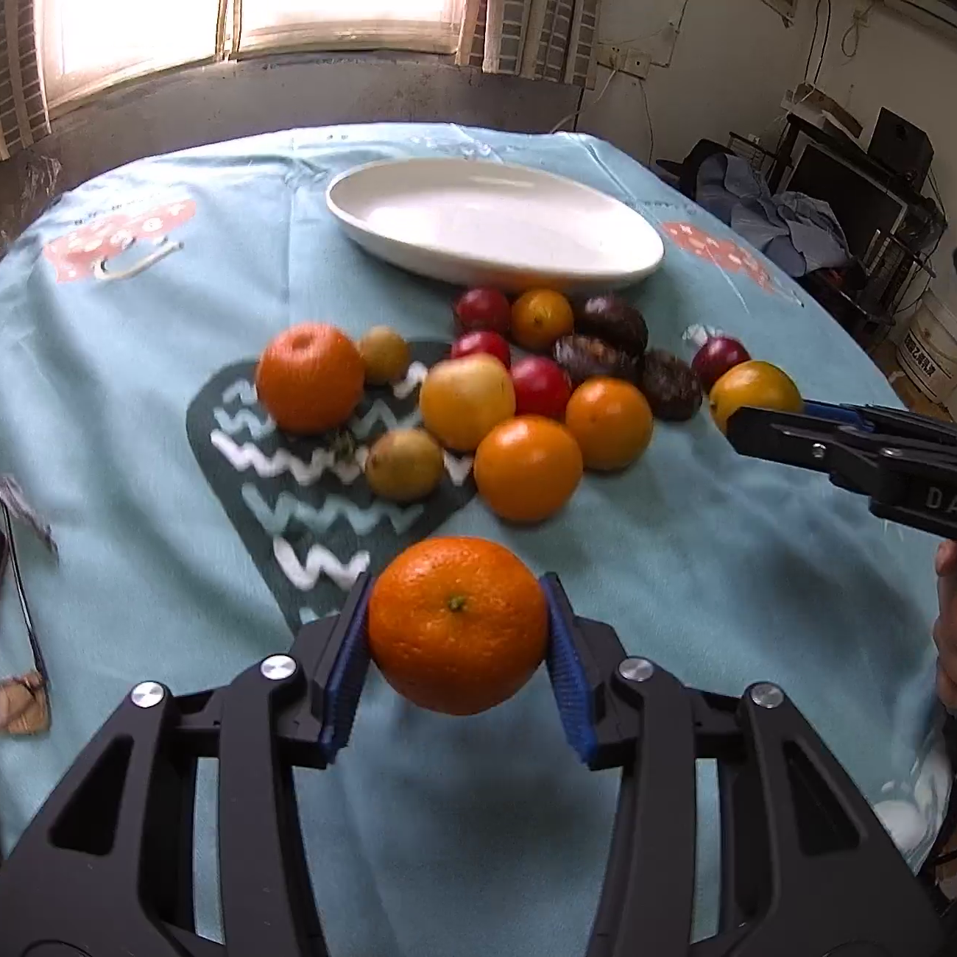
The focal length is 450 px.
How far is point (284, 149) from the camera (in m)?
0.44
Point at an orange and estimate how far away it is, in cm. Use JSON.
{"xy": [457, 609], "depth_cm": 9.3}
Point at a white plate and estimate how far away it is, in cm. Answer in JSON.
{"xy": [511, 227], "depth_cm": 32.4}
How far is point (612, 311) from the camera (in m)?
0.21
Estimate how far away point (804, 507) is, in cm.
18.7
